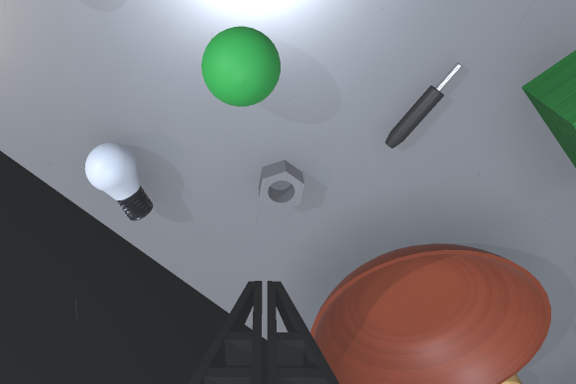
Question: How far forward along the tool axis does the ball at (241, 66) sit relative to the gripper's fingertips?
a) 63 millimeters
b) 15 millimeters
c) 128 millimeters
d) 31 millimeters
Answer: c) 128 millimeters

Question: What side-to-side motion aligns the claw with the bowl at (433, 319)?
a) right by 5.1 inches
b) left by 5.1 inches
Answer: a) right by 5.1 inches

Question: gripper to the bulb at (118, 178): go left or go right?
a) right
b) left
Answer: b) left

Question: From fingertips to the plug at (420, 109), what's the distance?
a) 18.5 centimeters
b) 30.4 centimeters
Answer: a) 18.5 centimeters

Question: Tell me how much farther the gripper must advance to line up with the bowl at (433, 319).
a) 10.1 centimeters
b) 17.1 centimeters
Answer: b) 17.1 centimeters

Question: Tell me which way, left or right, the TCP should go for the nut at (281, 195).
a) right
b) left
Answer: a) right

